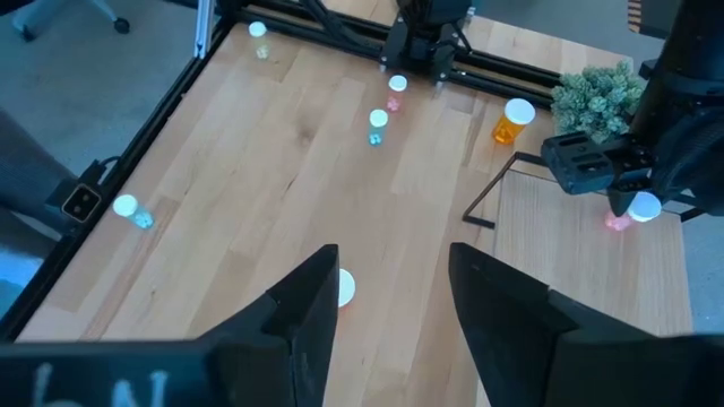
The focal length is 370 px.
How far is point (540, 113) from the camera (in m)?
0.642
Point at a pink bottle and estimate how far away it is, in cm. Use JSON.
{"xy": [645, 208], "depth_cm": 33.8}
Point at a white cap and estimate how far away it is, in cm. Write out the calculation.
Position in the image: (518, 107)
Edges: (505, 111), (534, 111)
Span in the image = 534 - 505 = 29 px
Physical span ≈ 4.4 cm
Distance = focal length × physical span / span in the image = 370 × 4.4 / 29 = 56.1 cm
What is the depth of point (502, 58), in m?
0.669
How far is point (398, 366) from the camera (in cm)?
45.4
